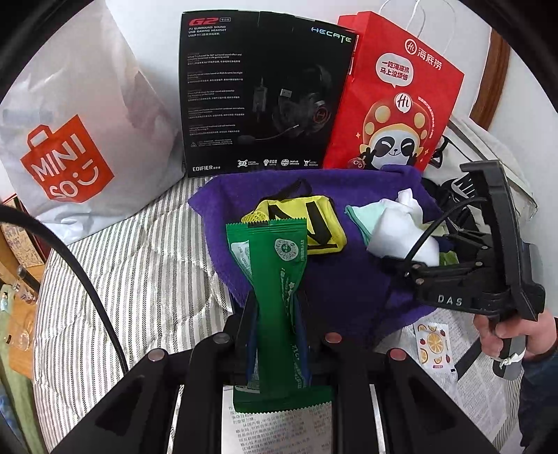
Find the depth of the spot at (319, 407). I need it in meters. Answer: 0.129 m
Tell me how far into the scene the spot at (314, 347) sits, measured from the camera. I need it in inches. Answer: 2.9 in
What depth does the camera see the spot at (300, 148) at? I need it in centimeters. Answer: 28.7 cm
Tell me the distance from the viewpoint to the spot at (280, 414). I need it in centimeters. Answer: 12.3 cm
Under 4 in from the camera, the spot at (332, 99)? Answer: no
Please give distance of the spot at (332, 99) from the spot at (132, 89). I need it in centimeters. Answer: 23.9 cm
